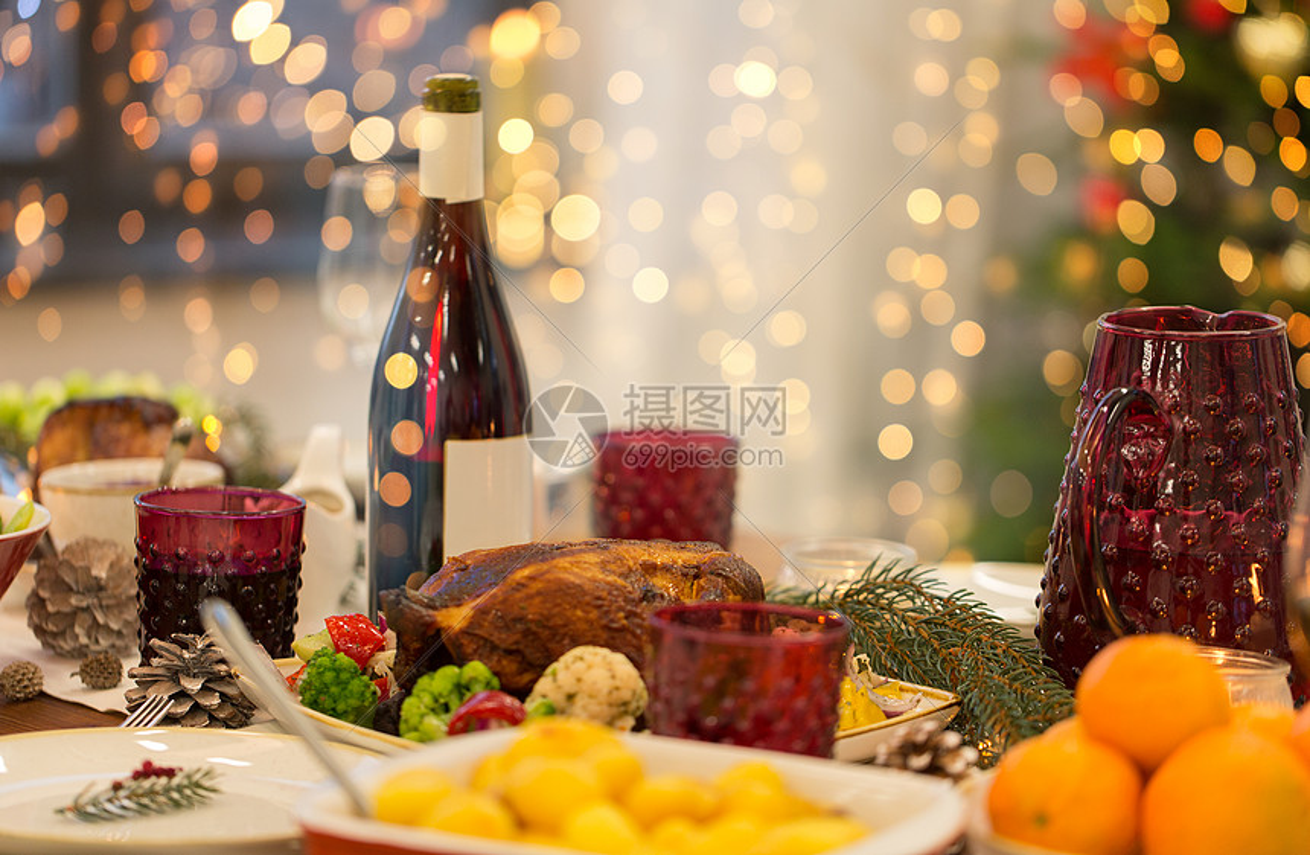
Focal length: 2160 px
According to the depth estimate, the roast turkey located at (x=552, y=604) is 984mm from the camera.
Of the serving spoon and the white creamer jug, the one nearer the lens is the serving spoon.
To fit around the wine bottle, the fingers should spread 86mm.
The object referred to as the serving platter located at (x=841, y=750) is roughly 307mm long.
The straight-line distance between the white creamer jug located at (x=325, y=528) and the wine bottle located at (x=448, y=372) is 122mm.
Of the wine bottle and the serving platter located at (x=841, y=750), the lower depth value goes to the serving platter.
